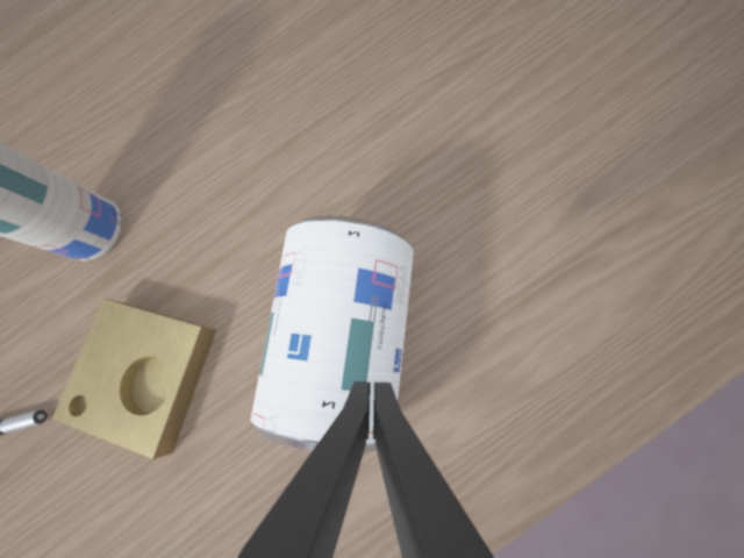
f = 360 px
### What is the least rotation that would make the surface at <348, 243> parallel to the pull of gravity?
76°

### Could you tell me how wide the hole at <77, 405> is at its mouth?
0.014 m

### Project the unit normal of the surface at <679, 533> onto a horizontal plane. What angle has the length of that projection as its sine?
90°

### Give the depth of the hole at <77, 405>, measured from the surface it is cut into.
0.006 m

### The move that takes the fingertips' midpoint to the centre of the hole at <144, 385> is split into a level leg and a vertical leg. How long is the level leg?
0.162 m

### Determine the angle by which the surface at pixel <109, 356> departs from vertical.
90°

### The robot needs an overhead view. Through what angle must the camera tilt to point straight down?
17°

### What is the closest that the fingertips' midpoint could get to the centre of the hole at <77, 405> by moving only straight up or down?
0.210 m

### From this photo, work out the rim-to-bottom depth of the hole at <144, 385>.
0.011 m

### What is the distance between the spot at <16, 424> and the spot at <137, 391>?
0.091 m

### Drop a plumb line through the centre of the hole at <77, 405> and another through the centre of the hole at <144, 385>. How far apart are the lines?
0.049 m

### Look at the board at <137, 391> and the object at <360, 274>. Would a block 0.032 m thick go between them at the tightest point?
yes

